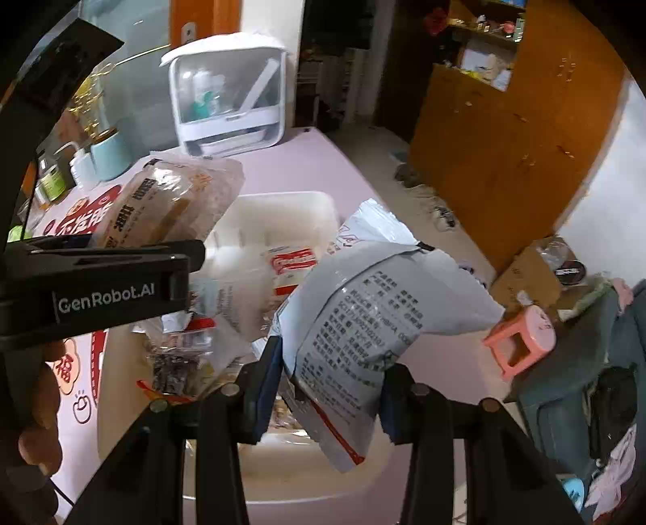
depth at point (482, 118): 112.5 cm
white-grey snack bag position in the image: (363, 307)
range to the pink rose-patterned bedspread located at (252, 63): no pink rose-patterned bedspread in view
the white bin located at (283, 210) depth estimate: 31.5 cm
